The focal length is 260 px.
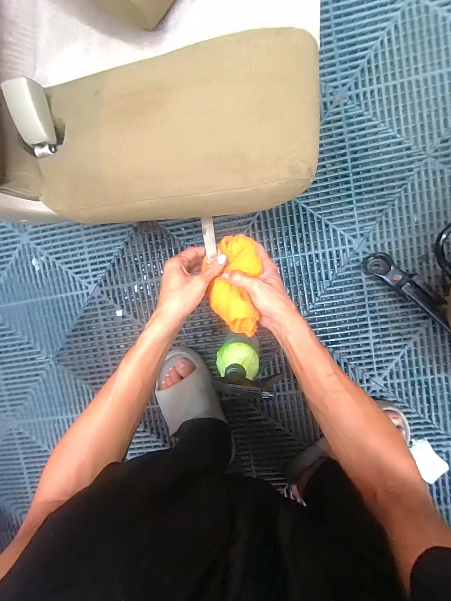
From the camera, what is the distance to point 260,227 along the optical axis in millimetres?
516

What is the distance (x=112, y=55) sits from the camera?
353mm

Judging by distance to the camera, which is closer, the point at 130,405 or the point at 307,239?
the point at 130,405

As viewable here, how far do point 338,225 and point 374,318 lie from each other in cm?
19.8

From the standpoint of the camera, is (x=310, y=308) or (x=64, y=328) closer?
(x=310, y=308)

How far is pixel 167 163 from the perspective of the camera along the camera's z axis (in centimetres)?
30.4

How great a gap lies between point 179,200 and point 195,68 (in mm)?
151

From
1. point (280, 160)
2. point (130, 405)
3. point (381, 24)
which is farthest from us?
point (381, 24)

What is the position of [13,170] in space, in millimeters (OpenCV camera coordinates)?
(-310, -190, 373)

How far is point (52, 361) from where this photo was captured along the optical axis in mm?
587

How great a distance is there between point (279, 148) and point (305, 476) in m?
0.583

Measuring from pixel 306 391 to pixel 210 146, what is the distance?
341 mm

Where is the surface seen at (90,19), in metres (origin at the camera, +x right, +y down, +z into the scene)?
(-0.194, -0.404, 0.366)

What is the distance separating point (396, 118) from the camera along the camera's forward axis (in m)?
0.472

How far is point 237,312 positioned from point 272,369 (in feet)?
0.764

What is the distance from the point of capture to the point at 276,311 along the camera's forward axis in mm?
370

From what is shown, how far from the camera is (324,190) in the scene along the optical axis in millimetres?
500

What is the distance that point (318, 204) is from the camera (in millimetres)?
501

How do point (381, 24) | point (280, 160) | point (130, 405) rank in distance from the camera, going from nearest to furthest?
point (280, 160)
point (130, 405)
point (381, 24)

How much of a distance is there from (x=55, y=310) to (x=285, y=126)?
0.580m

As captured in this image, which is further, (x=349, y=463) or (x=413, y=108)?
(x=413, y=108)

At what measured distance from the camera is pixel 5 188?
36.0cm

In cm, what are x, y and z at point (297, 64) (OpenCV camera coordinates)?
(7.9, -25.9, 27.9)
